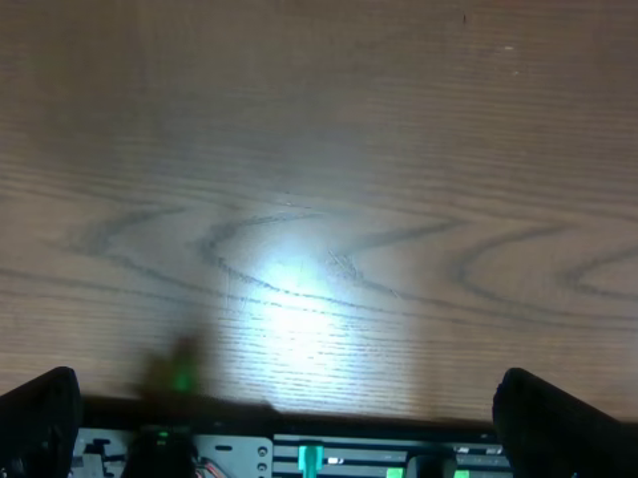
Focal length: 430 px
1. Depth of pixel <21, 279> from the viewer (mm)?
It's 340 mm away.
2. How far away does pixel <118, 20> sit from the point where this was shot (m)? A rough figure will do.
Maybe 0.28 m.
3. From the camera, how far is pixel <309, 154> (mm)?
Somewhere near 327 mm.
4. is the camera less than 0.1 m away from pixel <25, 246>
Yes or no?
no
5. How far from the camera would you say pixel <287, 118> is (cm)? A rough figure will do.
32 cm from the camera.
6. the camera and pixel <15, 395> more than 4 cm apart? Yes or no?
yes
